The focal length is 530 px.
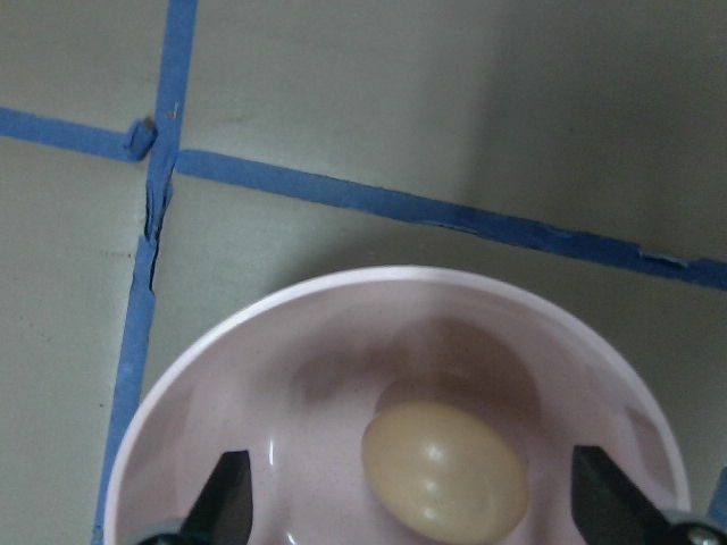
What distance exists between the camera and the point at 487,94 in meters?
0.183

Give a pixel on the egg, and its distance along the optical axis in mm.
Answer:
(444,470), 169 mm

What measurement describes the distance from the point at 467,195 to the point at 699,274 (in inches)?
3.56

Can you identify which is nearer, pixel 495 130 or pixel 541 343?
pixel 541 343

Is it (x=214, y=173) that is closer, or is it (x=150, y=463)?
(x=150, y=463)

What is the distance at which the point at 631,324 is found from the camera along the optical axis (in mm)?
196

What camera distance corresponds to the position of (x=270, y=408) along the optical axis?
18.8 centimetres

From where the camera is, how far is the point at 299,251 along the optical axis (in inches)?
7.53

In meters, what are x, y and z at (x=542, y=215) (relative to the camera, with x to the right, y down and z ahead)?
(0.063, -0.021, 0.190)

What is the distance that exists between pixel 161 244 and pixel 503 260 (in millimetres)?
125

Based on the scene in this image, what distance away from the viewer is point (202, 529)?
11.1cm

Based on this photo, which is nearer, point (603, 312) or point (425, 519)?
point (425, 519)

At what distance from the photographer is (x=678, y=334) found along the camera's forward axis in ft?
0.645

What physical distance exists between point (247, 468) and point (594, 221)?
14.3 centimetres

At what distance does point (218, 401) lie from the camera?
166mm

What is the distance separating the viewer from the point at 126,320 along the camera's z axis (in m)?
0.197

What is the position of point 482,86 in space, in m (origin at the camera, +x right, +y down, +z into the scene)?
(0.040, -0.065, 0.183)

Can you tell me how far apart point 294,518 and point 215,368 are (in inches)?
3.12
